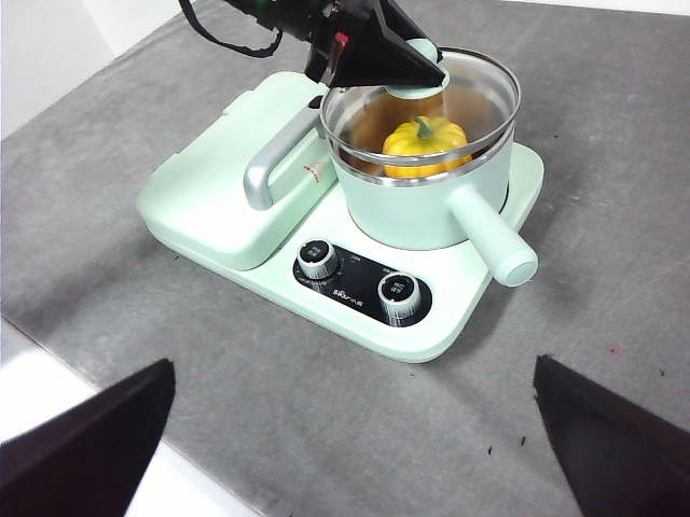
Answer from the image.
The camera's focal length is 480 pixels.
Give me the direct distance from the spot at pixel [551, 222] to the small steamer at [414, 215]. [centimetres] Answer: That's roughly 17.9 cm.
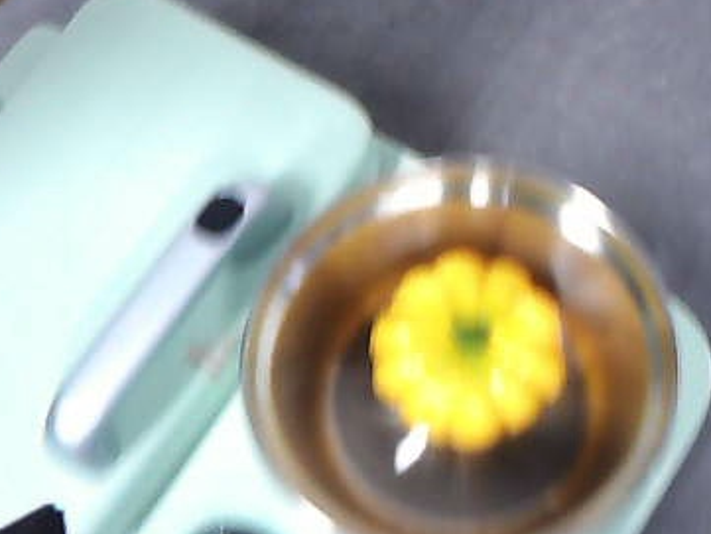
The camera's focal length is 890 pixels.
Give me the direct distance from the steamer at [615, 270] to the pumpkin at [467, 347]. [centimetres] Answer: That's roughly 6.8 cm.
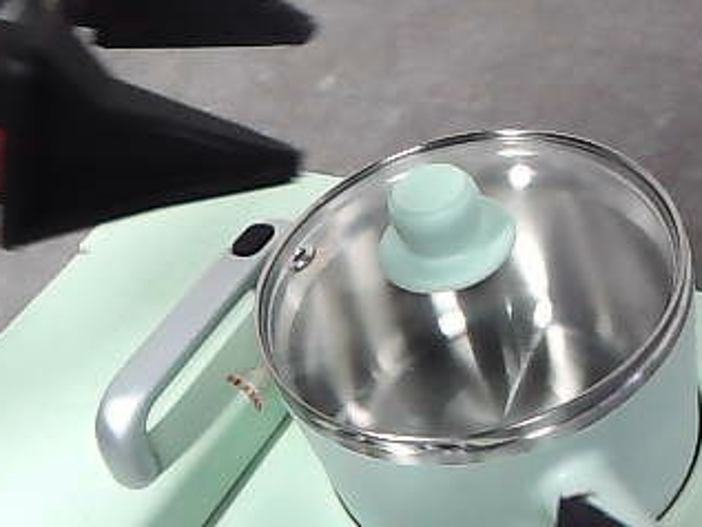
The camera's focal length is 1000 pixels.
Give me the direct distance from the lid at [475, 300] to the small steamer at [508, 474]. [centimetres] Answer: That's roughly 6.1 cm.
